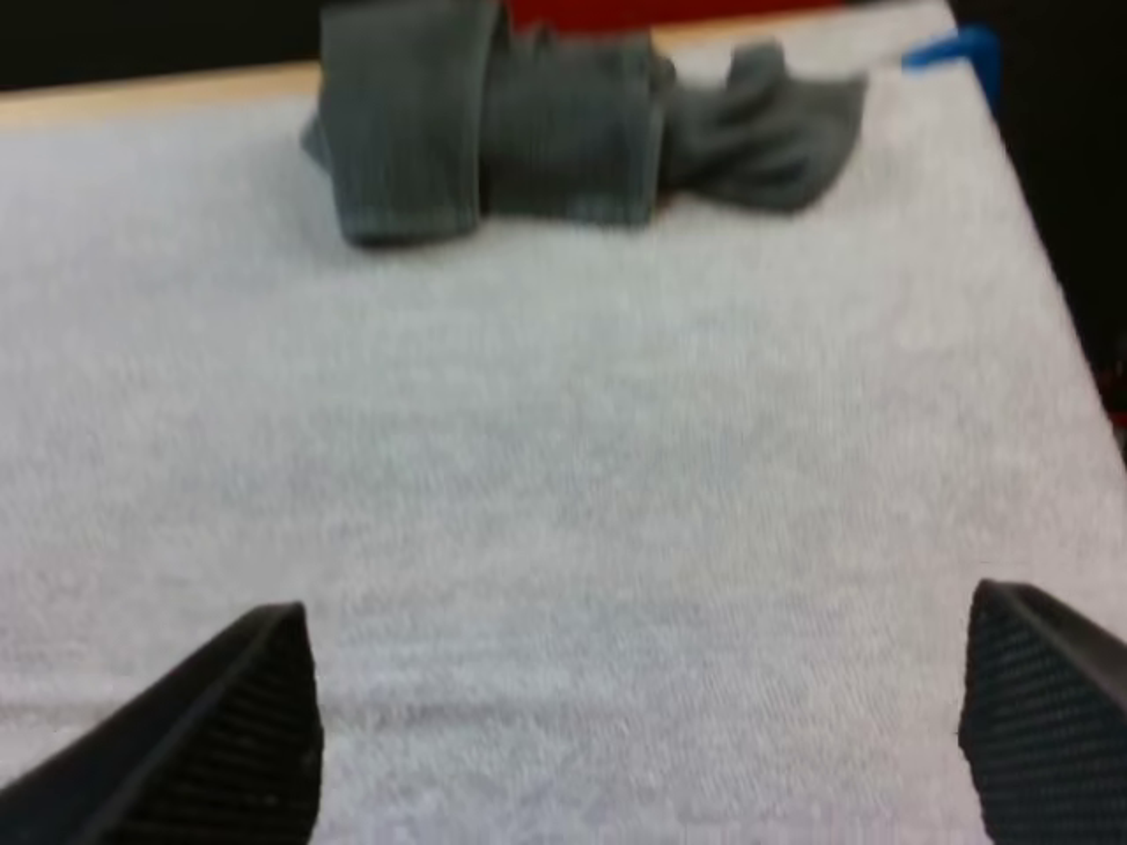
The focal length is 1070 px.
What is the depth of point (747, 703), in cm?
34.2
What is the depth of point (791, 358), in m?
0.45
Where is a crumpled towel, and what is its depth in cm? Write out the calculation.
Position in the image: (564, 115)
Edges: (314, 121), (860, 121)
Span in the image = 860 − 314 = 546 px
Physical span ≈ 28.0 cm
Depth = focal length × physical span / span in the image = 1070 × 28.0 / 546 = 54.9 cm
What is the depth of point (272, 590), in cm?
40.6
